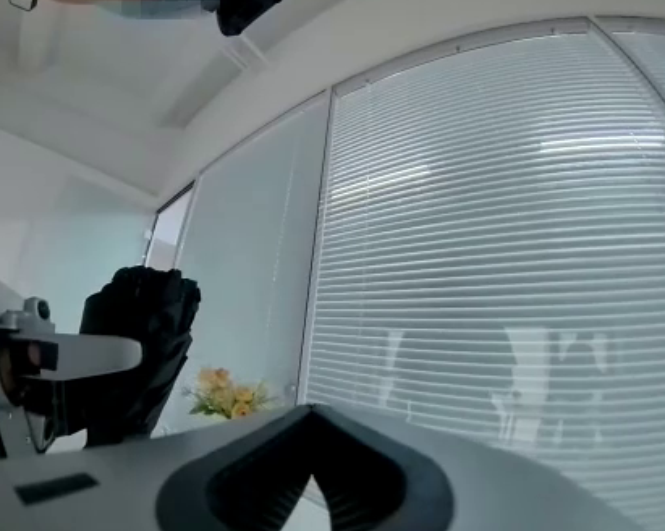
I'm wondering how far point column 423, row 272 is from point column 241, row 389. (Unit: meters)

roughly 0.497m

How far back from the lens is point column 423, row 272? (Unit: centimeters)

roughly 57.0cm

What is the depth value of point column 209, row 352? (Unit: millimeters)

roughly 937mm

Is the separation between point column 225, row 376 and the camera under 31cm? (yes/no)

no

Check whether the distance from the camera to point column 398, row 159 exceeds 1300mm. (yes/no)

no

